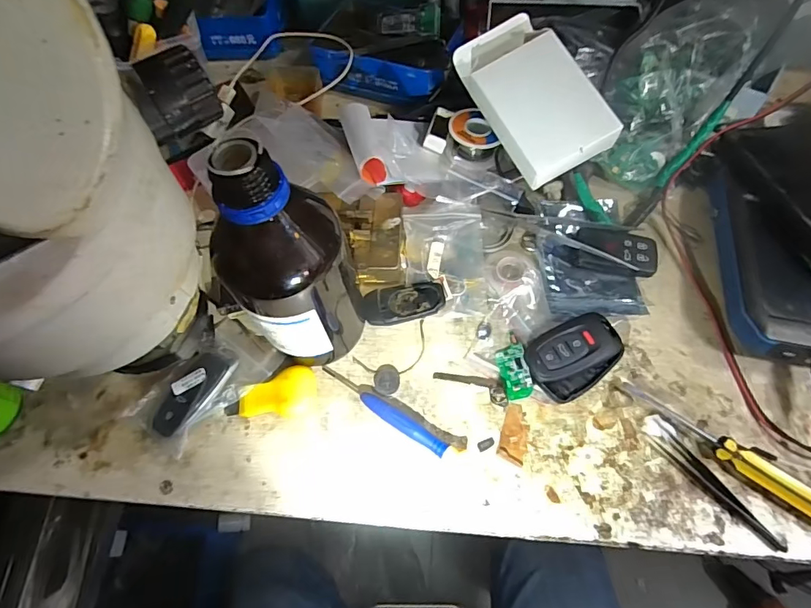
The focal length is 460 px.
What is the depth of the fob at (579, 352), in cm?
34.6
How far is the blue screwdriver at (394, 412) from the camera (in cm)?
33.6
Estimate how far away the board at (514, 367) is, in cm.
34.9
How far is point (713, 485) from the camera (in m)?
0.302
